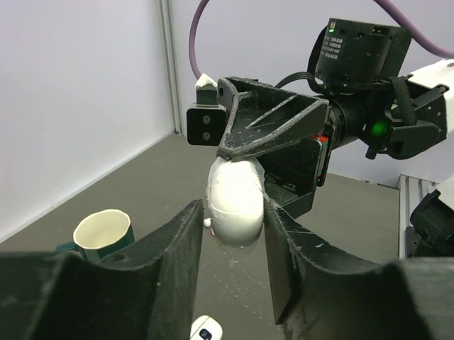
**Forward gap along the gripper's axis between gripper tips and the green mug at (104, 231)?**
13.4 cm

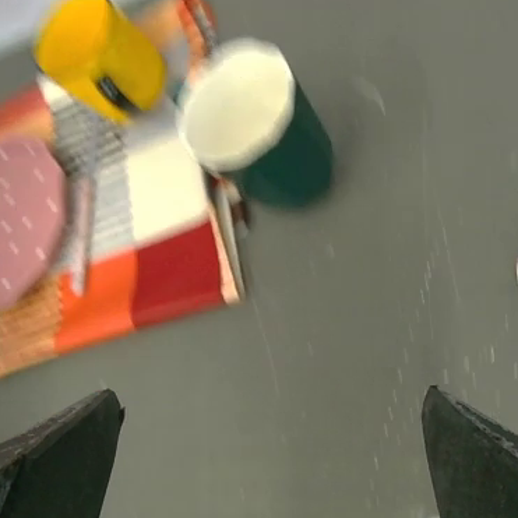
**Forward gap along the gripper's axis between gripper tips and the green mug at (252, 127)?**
25.8 cm

